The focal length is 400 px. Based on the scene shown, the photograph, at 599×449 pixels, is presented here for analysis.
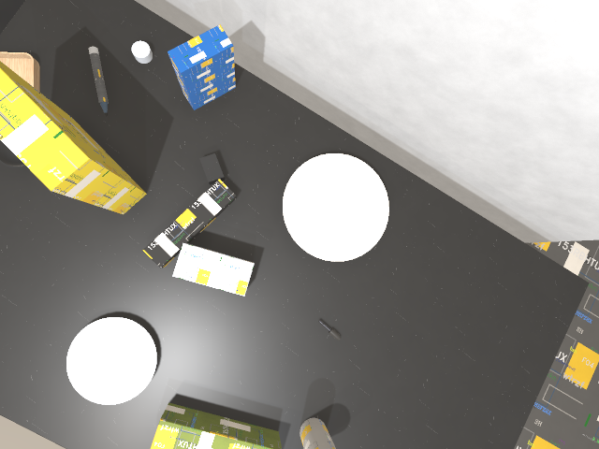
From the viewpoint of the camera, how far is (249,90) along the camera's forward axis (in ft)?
2.664

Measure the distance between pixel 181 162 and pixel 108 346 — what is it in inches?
14.72

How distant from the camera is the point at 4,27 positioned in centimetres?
78.6

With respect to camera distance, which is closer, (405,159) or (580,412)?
(405,159)

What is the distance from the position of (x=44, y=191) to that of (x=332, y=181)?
0.555 m

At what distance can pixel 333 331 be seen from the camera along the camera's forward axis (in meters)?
0.787

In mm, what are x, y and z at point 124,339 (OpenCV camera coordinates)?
(-327, 215, 740)

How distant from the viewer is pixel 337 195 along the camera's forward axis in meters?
0.817

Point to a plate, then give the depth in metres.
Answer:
(335, 207), 0.814 metres

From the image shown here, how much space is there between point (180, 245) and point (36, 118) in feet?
1.050

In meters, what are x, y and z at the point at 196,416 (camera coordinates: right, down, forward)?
(-0.189, 0.351, 0.721)

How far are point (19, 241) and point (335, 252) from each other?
595 mm

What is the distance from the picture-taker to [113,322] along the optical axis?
28.61 inches

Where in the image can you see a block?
[211, 168]

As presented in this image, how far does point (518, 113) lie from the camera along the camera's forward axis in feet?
2.265

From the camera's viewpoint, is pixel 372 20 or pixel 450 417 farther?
pixel 450 417

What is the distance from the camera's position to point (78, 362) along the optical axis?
717 millimetres

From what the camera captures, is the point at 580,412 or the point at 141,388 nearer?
the point at 141,388

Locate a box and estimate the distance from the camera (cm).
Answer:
(190, 224), 74.0 cm

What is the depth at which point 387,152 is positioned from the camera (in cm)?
112.0
